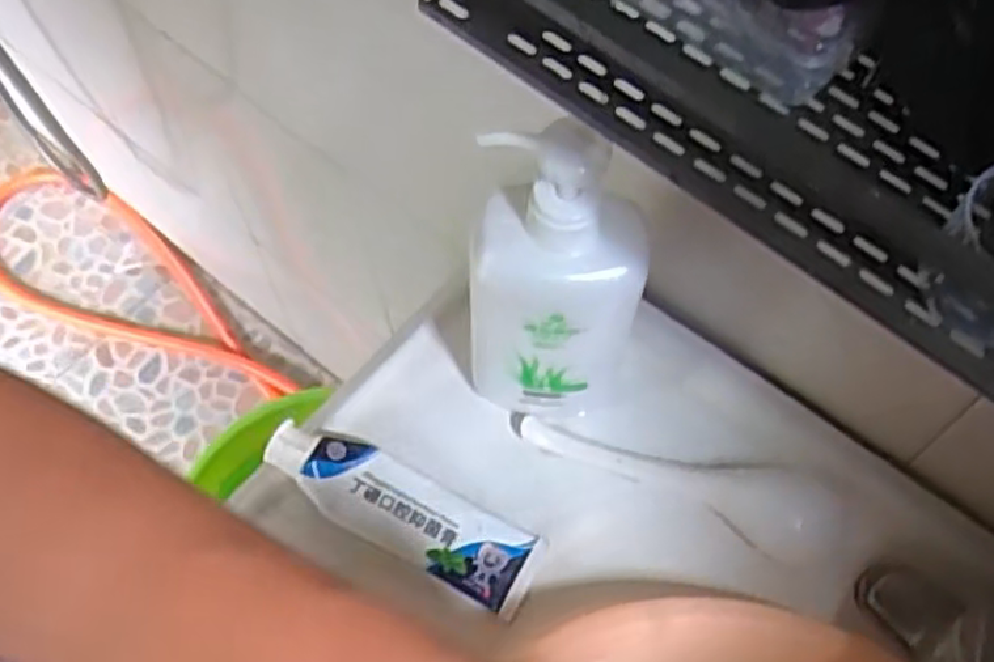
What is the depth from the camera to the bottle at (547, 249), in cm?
50.5
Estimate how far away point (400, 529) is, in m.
0.550
